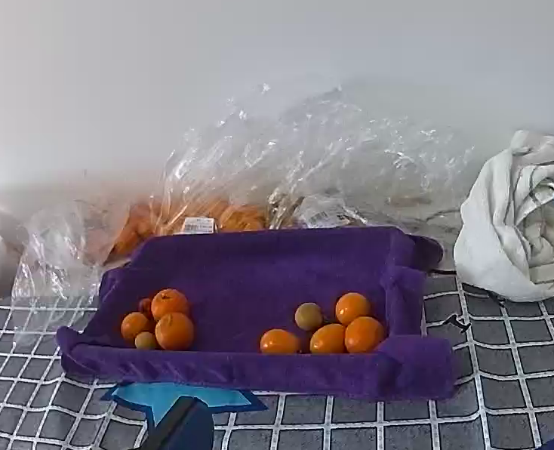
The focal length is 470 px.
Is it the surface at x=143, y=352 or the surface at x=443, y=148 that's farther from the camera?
the surface at x=443, y=148

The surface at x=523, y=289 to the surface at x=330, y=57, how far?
about 0.400 m

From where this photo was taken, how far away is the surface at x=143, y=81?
about 0.676 m

